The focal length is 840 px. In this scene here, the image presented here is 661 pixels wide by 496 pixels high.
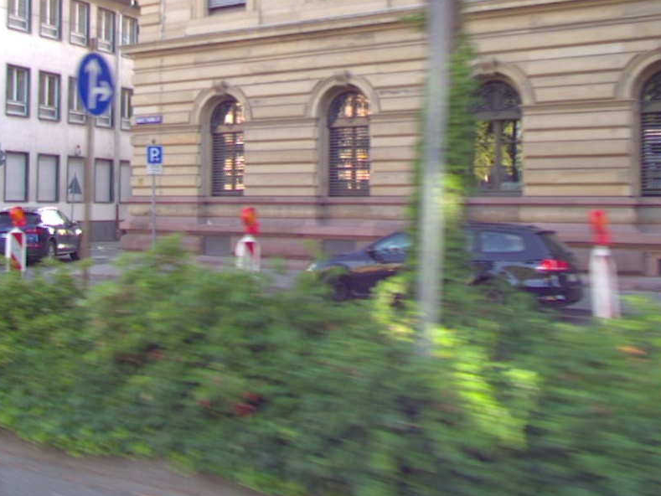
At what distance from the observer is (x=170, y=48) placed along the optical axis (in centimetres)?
2104

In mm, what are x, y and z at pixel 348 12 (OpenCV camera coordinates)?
(384, -5231, 18859)

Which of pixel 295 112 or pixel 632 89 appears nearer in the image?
pixel 632 89

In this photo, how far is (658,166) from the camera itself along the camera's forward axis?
54.1 ft

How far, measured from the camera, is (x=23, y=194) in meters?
33.8

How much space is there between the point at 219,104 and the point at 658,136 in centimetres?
1031

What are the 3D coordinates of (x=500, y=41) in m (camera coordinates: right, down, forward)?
(3.49, -4.14, 17.25)

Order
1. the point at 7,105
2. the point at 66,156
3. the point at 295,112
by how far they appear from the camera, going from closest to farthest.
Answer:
the point at 295,112 < the point at 7,105 < the point at 66,156

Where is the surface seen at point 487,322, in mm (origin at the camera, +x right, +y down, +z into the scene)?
(2346, 1076, 13056)

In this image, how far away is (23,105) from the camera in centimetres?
3365

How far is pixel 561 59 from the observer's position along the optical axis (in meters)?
16.8

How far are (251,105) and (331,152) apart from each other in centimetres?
230

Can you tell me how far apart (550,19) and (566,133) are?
2.24 m

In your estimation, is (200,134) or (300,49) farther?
(200,134)

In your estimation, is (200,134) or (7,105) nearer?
(200,134)

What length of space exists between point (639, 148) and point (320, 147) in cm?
694

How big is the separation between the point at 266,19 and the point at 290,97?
2035 millimetres

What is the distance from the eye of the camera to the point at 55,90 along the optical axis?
35315 millimetres

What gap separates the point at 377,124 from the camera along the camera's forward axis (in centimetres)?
1869

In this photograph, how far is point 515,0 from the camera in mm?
16788

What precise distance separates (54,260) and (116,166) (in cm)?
3373

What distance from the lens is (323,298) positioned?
1424cm

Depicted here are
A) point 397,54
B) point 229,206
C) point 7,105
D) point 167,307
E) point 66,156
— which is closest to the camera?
point 167,307
